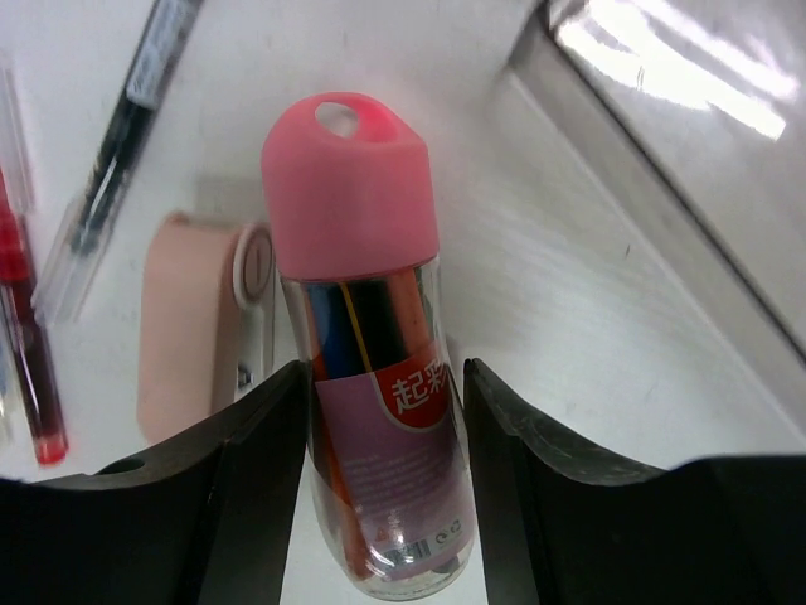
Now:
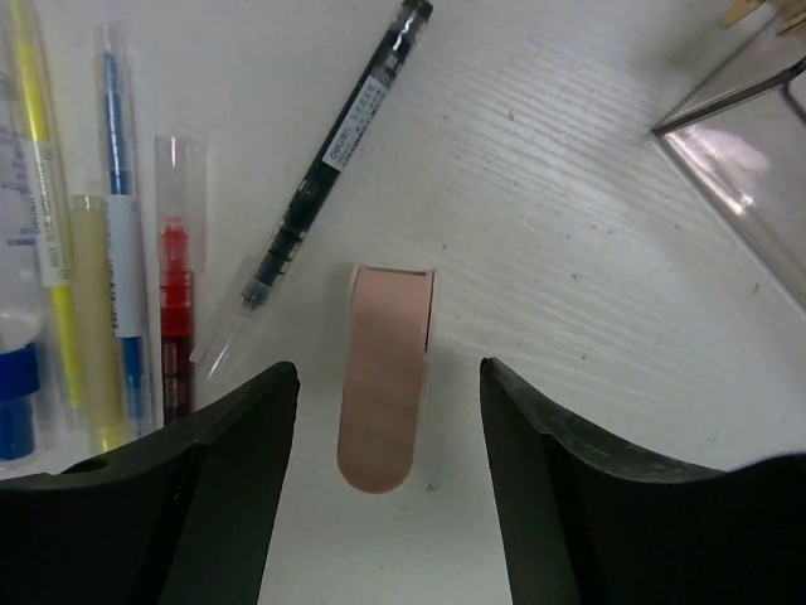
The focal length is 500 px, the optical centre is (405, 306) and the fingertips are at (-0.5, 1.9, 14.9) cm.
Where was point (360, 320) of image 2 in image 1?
[153, 280]
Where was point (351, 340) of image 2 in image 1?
[145, 301]
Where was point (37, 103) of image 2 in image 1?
out of view
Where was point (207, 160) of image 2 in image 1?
[16, 89]
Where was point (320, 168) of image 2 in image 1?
[127, 104]
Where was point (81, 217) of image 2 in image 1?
out of view
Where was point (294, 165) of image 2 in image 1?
[109, 96]
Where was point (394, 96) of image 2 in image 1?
[207, 16]
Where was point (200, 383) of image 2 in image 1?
[47, 328]
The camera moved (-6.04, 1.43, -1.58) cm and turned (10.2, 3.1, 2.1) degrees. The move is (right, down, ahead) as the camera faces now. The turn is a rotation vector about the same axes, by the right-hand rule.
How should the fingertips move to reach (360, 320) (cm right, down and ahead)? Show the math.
Match in image 1: (153, 280)
Lens distortion: small
Without the rotation = (153, 280) rotated by (-10.2, -3.1, -2.1) degrees = (117, 380)
Parallax in x = 117 - 360 = -243 px
Pixels from centre = 117 - 405 = -288 px
Depth = (focal length * move right - pixels from centre * move ahead) / parallax = (500 * (-6.04) - (-288) * (-1.58)) / (-243) = (-3020 - 455.04) / (-243) = -3475.04 / (-243) = 14.3 cm
Right of the camera = (x - centre x) * depth / focal length = (360 - 405) * 14.3 / 500 = -1.3 cm
Down from the camera = (y - centre y) * depth / focal length = (320 - 306) * 14.3 / 500 = 0.4 cm
From the fingertips = (right, down, depth) - fingertips = (-1.3, 0.4, 14.3) - (-0.5, 1.9, 14.9) = (-0.8, -1.5, -0.6) cm
Is that point where the fingertips would close? maybe
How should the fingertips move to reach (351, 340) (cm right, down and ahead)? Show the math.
Match in image 1: (145, 301)
Lens distortion: small
Without the rotation = (145, 301) rotated by (-10.2, -3.1, -2.1) degrees = (107, 403)
Parallax in x = 107 - 351 = -244 px
Pixels from centre = 107 - 405 = -298 px
Depth = (focal length * move right - pixels from centre * move ahead) / parallax = (500 * (-6.04) - (-298) * (-1.58)) / (-244) = (-3020 - 470.84) / (-244) = -3490.84 / (-244) = 14.3 cm
Right of the camera = (x - centre x) * depth / focal length = (351 - 405) * 14.3 / 500 = -1.5 cm
Down from the camera = (y - centre y) * depth / focal length = (340 - 306) * 14.3 / 500 = 1.0 cm
From the fingertips = (right, down, depth) - fingertips = (-1.5, 1.0, 14.3) - (-0.5, 1.9, 14.9) = (-1.0, -0.9, -0.6) cm
Is that point where the fingertips would close? maybe
